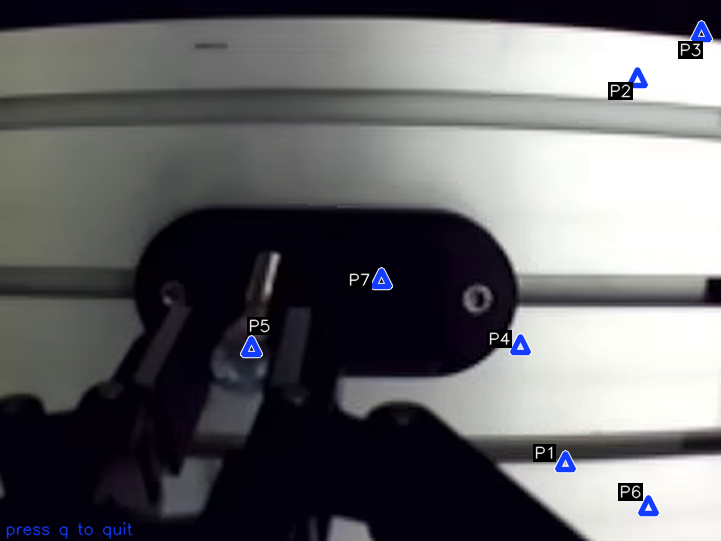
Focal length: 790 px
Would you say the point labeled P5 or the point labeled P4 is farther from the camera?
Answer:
The point labeled P4
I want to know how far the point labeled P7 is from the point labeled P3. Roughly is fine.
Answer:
~12 cm
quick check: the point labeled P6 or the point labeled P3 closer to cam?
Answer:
The point labeled P3
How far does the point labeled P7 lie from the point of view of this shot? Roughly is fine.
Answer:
~21 cm
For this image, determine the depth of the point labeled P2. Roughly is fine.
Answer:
~21 cm
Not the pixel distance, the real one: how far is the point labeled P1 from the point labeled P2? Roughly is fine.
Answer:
~12 cm
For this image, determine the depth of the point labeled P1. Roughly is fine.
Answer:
~23 cm
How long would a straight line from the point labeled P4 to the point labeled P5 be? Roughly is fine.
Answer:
~9 cm
